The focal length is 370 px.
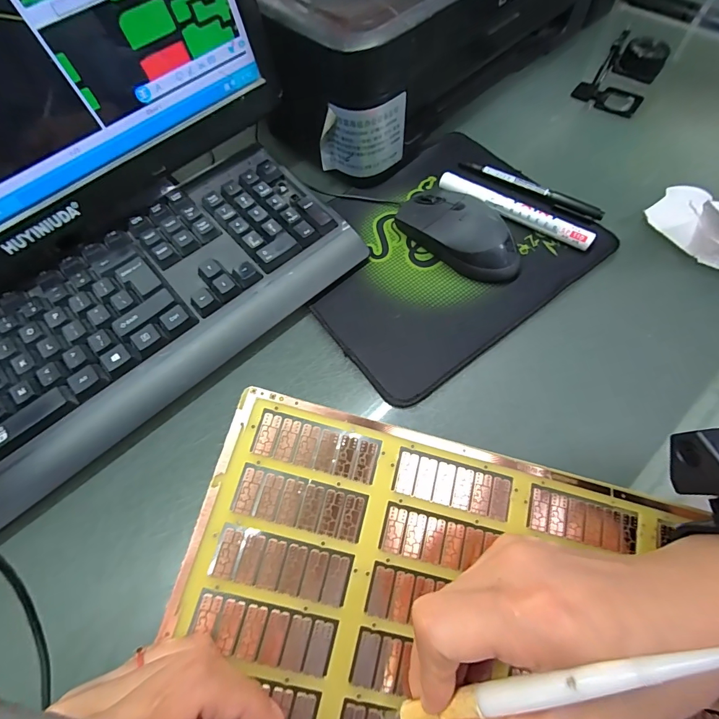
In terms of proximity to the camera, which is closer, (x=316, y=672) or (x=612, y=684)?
(x=612, y=684)

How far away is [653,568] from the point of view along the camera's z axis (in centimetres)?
16.0

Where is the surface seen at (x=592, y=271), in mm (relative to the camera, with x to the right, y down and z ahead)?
(194, -73, 306)

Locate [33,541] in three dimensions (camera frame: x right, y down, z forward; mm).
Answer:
(-212, 118, 239)

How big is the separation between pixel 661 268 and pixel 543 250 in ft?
0.30

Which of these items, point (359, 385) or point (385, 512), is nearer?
point (385, 512)

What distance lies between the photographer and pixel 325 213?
1.030 ft

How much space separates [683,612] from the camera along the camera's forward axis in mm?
139

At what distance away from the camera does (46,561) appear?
23.5 cm

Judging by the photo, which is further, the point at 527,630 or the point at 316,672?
the point at 316,672

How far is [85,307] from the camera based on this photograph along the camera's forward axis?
27.5 cm

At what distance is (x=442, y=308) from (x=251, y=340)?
154mm

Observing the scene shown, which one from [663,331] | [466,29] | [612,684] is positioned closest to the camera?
[612,684]

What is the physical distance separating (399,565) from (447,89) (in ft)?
1.32

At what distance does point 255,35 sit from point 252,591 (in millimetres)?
378

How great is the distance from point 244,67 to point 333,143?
0.09 meters

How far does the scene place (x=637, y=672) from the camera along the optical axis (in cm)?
11.9

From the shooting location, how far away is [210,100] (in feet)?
0.95

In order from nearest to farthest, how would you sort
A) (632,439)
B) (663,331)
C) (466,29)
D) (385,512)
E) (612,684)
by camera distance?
(612,684) → (385,512) → (632,439) → (663,331) → (466,29)

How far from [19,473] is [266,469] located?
0.18m

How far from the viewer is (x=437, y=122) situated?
1.221ft

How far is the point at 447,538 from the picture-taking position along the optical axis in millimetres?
201

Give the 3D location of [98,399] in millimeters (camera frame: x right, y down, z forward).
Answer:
(-182, 28, 256)
